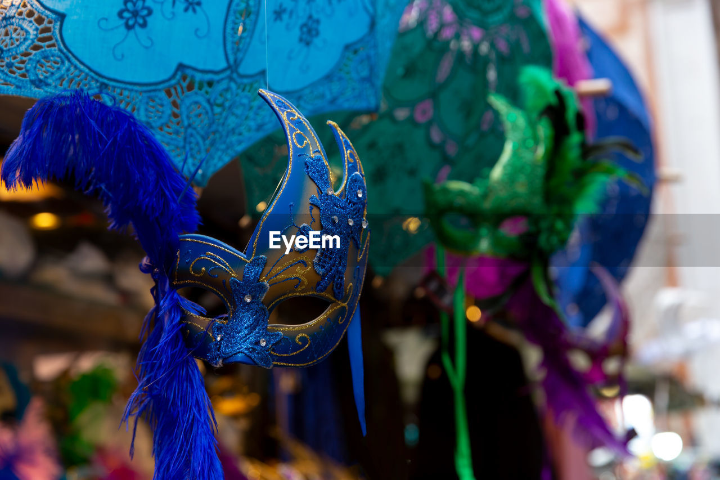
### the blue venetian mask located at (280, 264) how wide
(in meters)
To fit around the blue venetian mask located at (280, 264), the fingers should spread 0.153 meters.

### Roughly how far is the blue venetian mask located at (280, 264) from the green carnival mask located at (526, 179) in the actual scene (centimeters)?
Between the blue venetian mask located at (280, 264) and the green carnival mask located at (526, 179), the distance is 44.4 centimeters.

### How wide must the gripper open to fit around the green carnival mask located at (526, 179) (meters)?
Side to side, the width of the green carnival mask located at (526, 179) is about 0.176 meters.

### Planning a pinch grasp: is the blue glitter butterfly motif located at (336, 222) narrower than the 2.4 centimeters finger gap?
No

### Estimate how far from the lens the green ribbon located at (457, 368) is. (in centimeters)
Relative to the camera, the green ribbon located at (457, 368) sits at a depth of 121.8 centimeters.

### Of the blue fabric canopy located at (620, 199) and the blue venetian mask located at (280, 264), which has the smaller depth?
Comparing how far the blue fabric canopy located at (620, 199) and the blue venetian mask located at (280, 264) are from the camera, the nearer is the blue venetian mask.

